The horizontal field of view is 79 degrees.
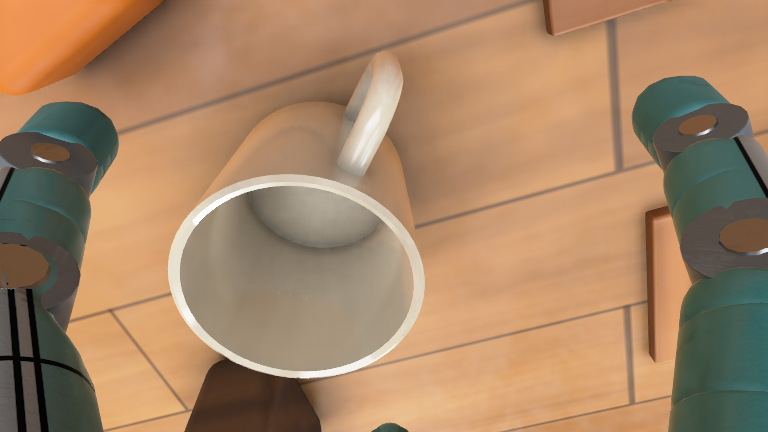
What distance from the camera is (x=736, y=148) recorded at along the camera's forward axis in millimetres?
82

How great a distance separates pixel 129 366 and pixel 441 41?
0.948ft

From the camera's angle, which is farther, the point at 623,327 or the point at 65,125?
the point at 623,327

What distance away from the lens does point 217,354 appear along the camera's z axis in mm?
313

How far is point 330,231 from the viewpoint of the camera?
0.261 metres

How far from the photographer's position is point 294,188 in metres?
0.248

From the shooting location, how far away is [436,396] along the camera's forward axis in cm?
34.0

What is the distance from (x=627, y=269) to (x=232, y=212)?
0.772 feet

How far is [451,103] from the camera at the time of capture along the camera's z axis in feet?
0.767

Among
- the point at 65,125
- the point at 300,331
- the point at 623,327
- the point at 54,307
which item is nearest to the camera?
the point at 54,307

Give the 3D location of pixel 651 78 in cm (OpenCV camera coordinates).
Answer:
(13.2, -6.8, 23.0)

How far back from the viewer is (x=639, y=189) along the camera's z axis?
0.855 ft

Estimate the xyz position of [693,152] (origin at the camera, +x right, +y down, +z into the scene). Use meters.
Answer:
(0.058, -0.012, 0.086)

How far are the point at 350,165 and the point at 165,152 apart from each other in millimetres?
133

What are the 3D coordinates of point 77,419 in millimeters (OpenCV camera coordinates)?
(-37, 24, 56)

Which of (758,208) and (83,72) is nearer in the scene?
(758,208)

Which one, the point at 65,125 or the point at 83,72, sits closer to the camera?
the point at 65,125

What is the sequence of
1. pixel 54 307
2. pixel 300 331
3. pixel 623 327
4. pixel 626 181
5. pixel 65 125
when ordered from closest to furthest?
1. pixel 54 307
2. pixel 65 125
3. pixel 300 331
4. pixel 626 181
5. pixel 623 327

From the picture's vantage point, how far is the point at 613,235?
27.5 centimetres

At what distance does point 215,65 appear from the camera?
0.727 ft

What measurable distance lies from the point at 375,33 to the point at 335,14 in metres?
0.020

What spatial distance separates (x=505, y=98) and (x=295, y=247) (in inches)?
5.40

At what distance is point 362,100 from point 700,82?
0.422ft
